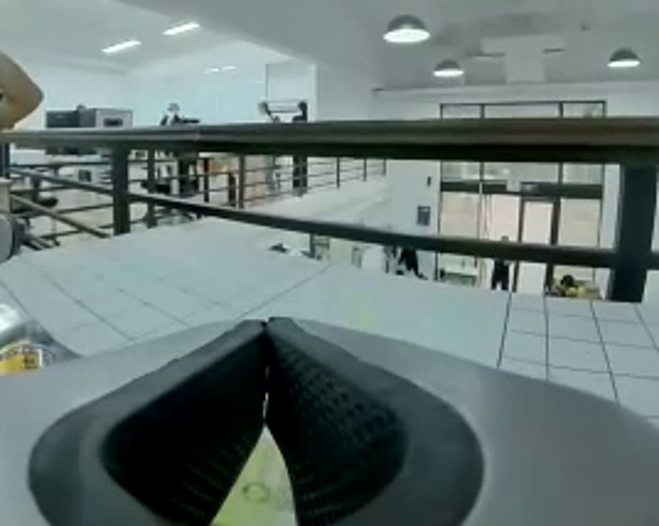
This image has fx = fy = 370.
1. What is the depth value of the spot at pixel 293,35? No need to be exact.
13 feet
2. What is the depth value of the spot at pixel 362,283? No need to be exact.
2 feet
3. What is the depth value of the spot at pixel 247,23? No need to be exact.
11 feet
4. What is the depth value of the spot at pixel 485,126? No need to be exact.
2 feet
